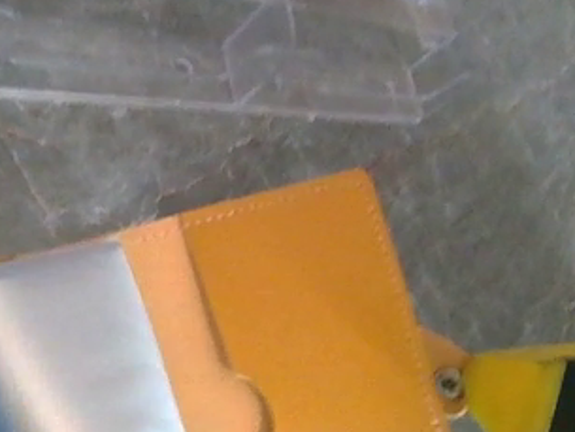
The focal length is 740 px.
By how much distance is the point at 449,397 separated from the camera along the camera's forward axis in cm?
24.7

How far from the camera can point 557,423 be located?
0.21 metres

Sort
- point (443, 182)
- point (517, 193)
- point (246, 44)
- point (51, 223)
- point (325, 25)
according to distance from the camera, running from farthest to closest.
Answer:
1. point (517, 193)
2. point (443, 182)
3. point (325, 25)
4. point (246, 44)
5. point (51, 223)

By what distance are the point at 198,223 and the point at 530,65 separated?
0.25 m

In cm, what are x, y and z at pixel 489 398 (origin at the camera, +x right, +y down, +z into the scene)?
(5.9, 5.5, 23.5)

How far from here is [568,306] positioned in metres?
0.34

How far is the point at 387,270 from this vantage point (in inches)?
8.24

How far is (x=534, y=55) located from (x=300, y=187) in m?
0.24

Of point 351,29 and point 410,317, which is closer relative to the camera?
point 410,317

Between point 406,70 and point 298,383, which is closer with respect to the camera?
point 298,383

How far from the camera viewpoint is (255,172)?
0.23m

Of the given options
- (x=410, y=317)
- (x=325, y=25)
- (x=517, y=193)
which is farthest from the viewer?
(x=517, y=193)

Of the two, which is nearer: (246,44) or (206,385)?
(206,385)

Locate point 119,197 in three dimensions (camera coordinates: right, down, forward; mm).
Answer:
(-44, -5, 193)

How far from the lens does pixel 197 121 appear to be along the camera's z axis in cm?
22.0

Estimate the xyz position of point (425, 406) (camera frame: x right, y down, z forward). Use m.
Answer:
(0.036, 0.051, 0.209)

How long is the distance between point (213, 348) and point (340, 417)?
3.9 centimetres

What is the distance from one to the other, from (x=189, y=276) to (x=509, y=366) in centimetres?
10.4

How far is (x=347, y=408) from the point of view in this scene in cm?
19.6

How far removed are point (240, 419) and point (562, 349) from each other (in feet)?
0.34

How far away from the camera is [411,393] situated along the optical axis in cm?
20.7

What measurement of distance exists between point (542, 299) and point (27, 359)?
0.24 m

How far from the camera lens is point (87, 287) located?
0.15 m
